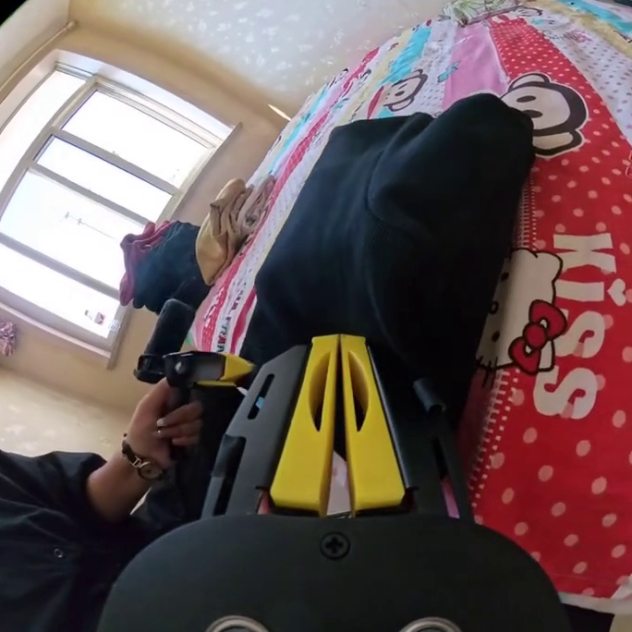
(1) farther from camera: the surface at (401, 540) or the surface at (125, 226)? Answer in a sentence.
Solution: The surface at (125, 226) is further.
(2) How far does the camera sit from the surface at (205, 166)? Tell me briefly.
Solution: Depth: 1470 mm.
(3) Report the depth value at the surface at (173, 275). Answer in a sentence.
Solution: It's 752 mm away.
